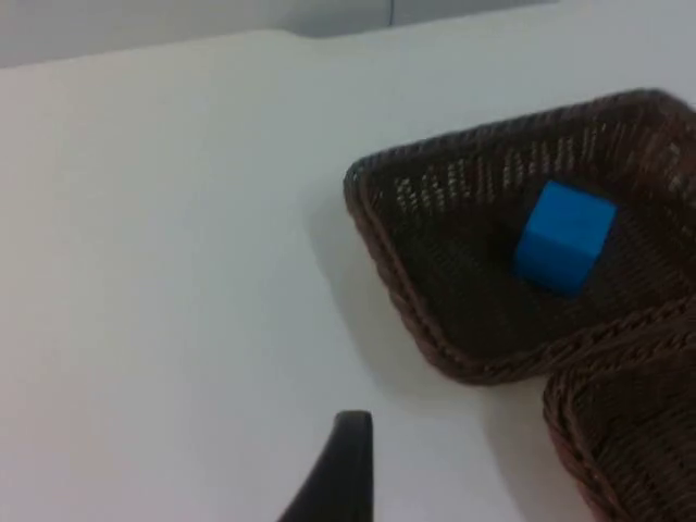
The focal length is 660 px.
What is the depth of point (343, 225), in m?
0.526
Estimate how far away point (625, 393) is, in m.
0.412
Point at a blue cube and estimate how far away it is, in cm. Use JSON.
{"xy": [569, 223], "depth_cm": 44.2}
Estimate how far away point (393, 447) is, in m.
0.421
